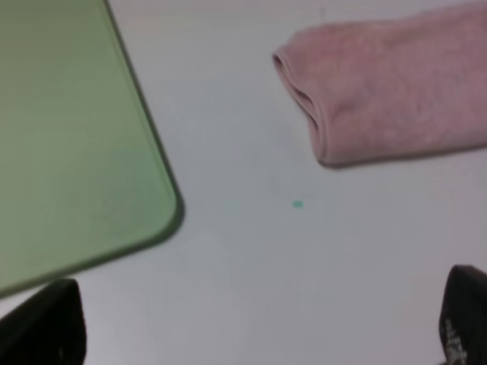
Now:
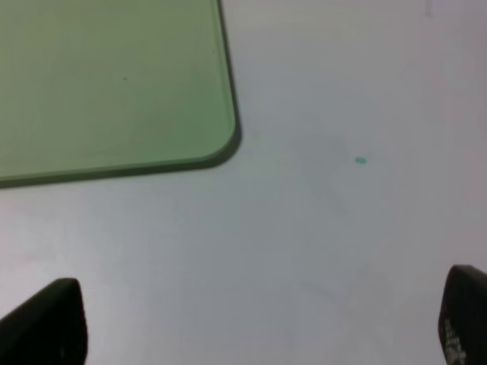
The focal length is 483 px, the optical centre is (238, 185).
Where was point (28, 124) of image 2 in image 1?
out of view
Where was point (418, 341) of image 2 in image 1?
out of view
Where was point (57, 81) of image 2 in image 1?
[4, 215]
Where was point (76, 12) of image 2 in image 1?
[10, 145]
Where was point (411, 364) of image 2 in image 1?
out of view
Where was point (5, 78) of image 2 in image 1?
out of view
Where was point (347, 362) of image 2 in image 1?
out of view
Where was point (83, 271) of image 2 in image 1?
out of view
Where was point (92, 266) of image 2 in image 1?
out of view
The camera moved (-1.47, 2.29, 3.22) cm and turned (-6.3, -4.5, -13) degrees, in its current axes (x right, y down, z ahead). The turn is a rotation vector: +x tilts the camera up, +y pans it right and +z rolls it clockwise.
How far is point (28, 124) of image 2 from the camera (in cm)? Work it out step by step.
Match in image 1: out of view, so can't triangulate
Depth ≈ 39.6 cm
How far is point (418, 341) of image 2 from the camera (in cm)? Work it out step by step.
Match in image 1: out of view, so can't triangulate
Depth ≈ 33.1 cm
